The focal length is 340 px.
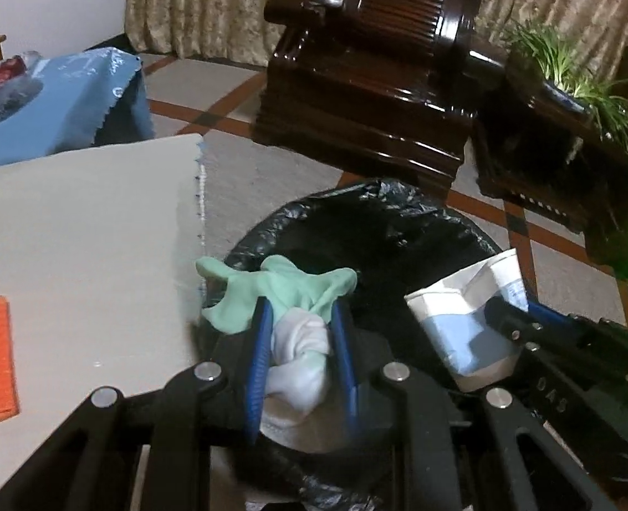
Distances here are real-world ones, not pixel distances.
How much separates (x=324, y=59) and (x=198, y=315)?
116.7cm

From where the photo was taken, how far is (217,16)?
1.683 metres

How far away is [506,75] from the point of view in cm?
121.6

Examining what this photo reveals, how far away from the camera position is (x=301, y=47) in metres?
1.060

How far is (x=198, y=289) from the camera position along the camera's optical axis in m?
0.317

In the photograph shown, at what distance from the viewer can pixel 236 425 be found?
66mm

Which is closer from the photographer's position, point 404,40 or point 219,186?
point 219,186

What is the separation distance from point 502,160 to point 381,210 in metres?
1.176

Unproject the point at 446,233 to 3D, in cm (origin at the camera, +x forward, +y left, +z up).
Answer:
(37.3, -15.3, 2.3)

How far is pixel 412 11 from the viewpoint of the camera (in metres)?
1.238

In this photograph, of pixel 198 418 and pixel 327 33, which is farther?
pixel 327 33

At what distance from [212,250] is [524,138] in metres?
1.246

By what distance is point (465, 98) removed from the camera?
991 mm

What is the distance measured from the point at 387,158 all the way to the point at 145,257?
101.1 cm

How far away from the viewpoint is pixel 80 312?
270 mm

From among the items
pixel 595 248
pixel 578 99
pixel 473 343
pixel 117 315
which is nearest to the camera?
pixel 473 343

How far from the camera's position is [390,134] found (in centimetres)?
111.9

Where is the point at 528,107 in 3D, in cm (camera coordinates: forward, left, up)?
(103.0, -83.5, 54.5)

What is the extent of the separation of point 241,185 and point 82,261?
889mm

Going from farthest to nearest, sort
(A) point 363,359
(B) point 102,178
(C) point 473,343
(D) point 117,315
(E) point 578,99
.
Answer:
1. (E) point 578,99
2. (B) point 102,178
3. (D) point 117,315
4. (C) point 473,343
5. (A) point 363,359

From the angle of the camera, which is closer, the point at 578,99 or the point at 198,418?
the point at 198,418

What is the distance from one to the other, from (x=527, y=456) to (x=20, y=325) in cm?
39.0

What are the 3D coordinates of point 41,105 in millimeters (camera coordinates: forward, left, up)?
(498, 579, 304)
